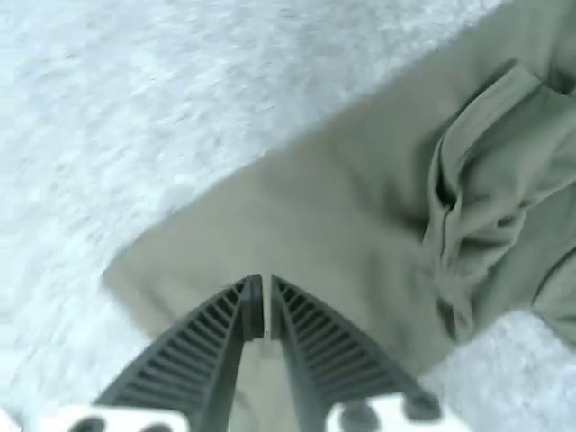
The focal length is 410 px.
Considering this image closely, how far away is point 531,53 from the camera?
0.729 feet

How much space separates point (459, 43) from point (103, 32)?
0.674 feet

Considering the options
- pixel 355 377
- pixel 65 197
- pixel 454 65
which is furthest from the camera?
pixel 65 197

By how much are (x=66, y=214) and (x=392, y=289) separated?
20.4 centimetres

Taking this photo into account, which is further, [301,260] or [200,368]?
[301,260]

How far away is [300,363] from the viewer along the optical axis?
0.09 meters

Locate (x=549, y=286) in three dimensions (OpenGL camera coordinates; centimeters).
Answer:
(14.9, -3.9, -23.0)

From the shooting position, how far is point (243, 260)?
0.24 metres

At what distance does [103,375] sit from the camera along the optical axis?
258mm

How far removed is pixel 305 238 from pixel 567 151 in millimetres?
145

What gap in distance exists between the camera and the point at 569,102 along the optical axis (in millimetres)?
212

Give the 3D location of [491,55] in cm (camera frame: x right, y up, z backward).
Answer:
(11.3, 8.9, -22.4)

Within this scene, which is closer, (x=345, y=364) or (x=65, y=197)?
(x=345, y=364)

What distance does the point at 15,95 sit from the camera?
250 mm

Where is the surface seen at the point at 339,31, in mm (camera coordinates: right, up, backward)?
(30, 105, -231)

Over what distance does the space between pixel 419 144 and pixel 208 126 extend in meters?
0.12

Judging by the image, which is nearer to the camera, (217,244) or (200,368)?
(200,368)

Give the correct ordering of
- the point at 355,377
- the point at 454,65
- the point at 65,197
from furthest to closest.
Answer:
1. the point at 65,197
2. the point at 454,65
3. the point at 355,377

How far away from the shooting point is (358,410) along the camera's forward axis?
76 mm

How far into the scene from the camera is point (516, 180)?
21.0 cm

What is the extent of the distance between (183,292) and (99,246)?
6.0 cm

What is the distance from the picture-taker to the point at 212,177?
24.3 cm

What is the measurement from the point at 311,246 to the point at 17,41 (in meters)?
0.22
